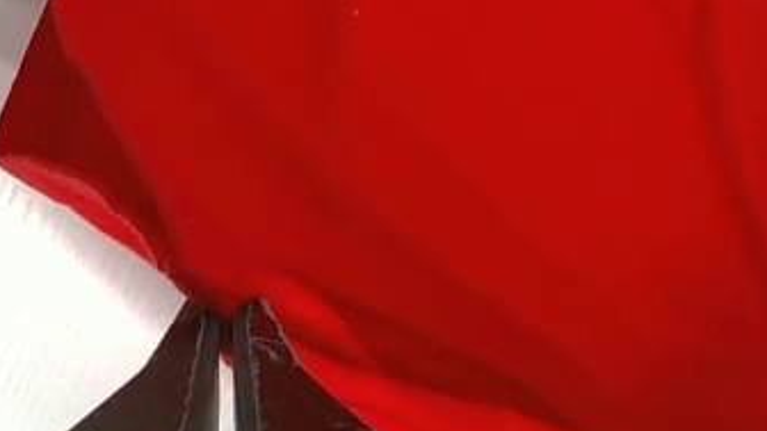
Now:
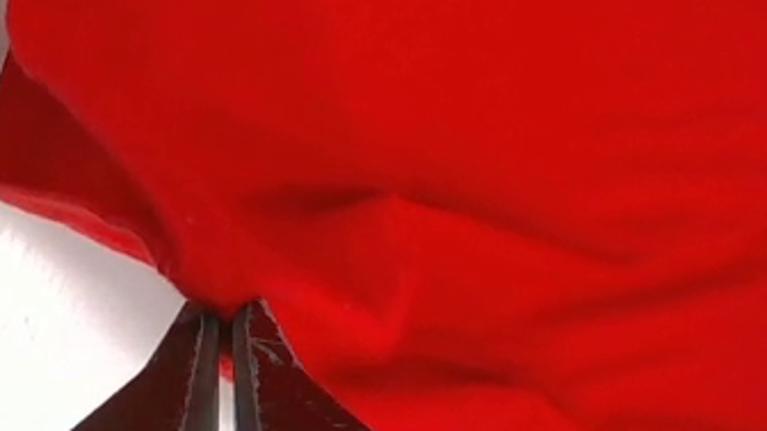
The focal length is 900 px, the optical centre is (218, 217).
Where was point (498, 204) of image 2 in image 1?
out of view
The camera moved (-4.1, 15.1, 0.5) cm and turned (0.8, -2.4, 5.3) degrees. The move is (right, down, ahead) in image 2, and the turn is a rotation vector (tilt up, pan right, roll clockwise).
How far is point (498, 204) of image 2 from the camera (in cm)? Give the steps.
In image 1: out of view, so can't triangulate
Estimated depth ≈ 35.8 cm
